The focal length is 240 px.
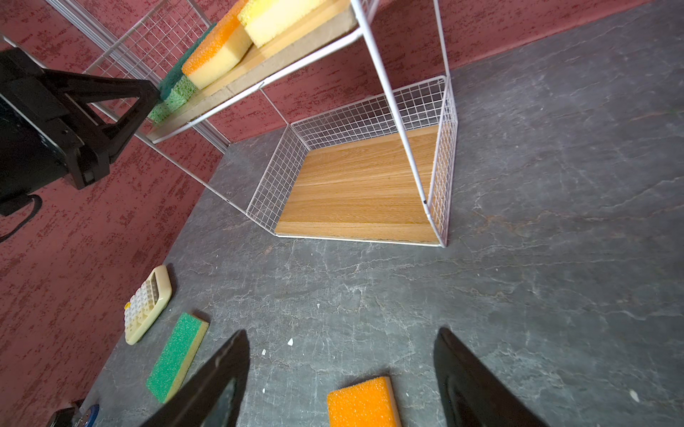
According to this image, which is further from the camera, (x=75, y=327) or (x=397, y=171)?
(x=75, y=327)

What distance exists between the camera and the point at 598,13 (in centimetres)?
34.5

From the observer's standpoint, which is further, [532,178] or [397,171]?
[397,171]

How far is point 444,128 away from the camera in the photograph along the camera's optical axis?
317mm

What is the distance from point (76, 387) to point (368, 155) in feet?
2.676

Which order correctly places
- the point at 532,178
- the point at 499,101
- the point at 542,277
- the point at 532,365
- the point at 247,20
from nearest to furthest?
1. the point at 247,20
2. the point at 532,365
3. the point at 542,277
4. the point at 532,178
5. the point at 499,101

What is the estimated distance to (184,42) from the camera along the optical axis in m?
0.575

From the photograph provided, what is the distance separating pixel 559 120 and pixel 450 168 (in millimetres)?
133

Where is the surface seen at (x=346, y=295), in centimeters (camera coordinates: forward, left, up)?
(32.5, -1.2, -11.2)

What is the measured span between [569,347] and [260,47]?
1.100ft

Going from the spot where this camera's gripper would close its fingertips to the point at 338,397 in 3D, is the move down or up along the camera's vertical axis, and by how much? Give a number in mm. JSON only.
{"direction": "down", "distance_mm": 135}

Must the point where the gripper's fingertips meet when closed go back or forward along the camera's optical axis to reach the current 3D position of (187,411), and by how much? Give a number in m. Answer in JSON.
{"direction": "back", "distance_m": 0.035}

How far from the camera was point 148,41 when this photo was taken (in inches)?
23.83

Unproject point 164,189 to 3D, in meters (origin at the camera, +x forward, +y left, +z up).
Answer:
(0.718, 0.518, 0.049)

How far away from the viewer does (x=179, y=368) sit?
1.293 feet

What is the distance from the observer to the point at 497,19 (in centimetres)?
38.8

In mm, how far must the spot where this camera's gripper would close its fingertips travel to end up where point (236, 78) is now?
175

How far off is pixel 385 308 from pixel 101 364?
74.0 centimetres

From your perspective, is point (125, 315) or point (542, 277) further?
point (125, 315)

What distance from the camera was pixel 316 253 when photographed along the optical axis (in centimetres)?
38.9

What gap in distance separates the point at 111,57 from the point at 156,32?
6.29 inches

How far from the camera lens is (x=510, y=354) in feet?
0.709

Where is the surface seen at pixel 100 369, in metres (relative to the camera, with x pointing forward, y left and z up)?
(0.584, 0.579, -0.370)

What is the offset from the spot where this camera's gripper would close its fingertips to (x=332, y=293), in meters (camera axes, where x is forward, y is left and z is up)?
(0.245, 0.007, -0.063)

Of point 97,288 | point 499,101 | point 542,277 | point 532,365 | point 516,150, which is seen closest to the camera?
point 532,365

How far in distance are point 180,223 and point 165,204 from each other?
2.64 inches

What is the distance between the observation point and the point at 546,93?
0.323 meters
